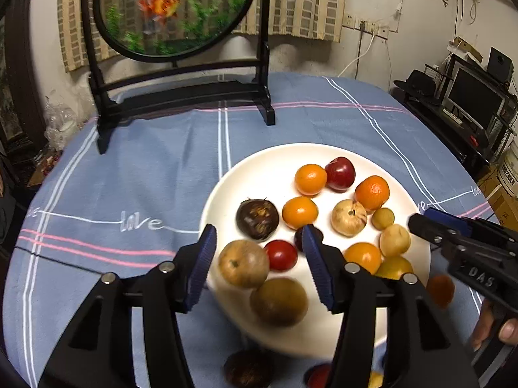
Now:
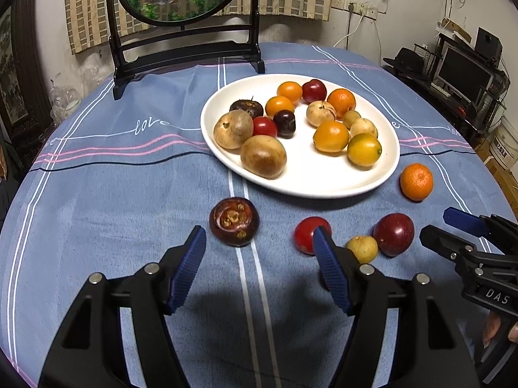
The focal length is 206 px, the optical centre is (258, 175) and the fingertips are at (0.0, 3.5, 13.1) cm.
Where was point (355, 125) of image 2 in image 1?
[387, 237]
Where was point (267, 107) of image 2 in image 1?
[285, 213]
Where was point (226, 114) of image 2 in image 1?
[234, 246]
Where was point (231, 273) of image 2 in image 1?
out of view
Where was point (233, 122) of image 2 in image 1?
[244, 263]
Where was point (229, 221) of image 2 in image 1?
[245, 379]
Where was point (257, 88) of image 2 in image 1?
[268, 167]
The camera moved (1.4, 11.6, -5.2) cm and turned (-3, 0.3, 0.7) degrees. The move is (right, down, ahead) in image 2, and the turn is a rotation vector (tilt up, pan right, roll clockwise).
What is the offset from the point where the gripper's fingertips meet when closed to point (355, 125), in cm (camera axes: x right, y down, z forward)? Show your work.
Match in image 1: (387, 237)
Lens distortion: too large to triangulate
Estimated depth ≈ 23.2 cm
Right of the camera ≈ 12.1 cm
Down from the camera ≈ -6.2 cm
From the fingertips = (right, down, depth) - fingertips = (12.1, -6.2, 23.2) - (0.0, 3.5, 13.1) = (12.1, -9.7, 10.1) cm
Between the fingers? no
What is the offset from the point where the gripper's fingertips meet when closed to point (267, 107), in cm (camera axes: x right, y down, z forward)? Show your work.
Match in image 1: (285, 213)
Lens distortion: small
With the camera's turn undone = (285, 213) rotated by (3, -0.3, -0.7) degrees = (284, 202)
Parallax in y = 202 - 107 = 95 px
Pixels from centre = 202 - 175 = 27 px
Depth = (focal length × move down - pixels from centre × move ahead) / parallax = (206 × 11.6 - 27 × (-5.2)) / 95 = (2389.6 - (-140.4)) / 95 = 2530 / 95 = 26.6 cm
Right of the camera ≈ 1.2 cm
Down from the camera ≈ -9.1 cm
From the fingertips = (right, down, depth) - fingertips = (1.2, -9.1, 26.6) - (0.0, 3.5, 13.1) = (1.2, -12.6, 13.5) cm
Between the fingers? no
